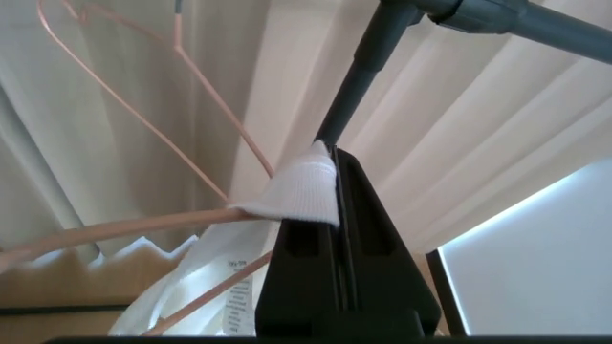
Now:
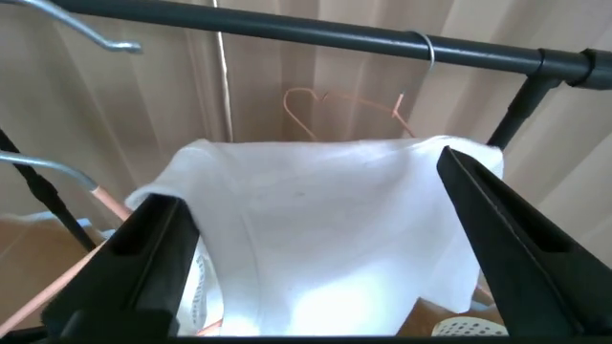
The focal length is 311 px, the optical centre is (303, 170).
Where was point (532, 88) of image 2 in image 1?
[384, 23]
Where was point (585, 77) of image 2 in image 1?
[454, 9]
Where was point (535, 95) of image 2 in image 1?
[389, 35]
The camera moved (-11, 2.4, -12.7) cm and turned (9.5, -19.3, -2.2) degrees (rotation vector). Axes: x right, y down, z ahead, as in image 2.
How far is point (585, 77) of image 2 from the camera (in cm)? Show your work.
Match in image 1: (454, 9)
Lens distortion: small
Without the rotation = (454, 9) rotated by (-9.5, 19.3, 2.2) degrees = (602, 47)
Shift in y = 47 - 77 = -30 px
Pixels from centre = 47 - 170 = -123 px
Depth = (focal length * move down - pixels from centre * move ahead) / shift = (311 * 2.4 - (-123) * (-12.7)) / (-30) = (746.4 - 1562.1) / (-30) = -815.7 / (-30) = 27.2 cm
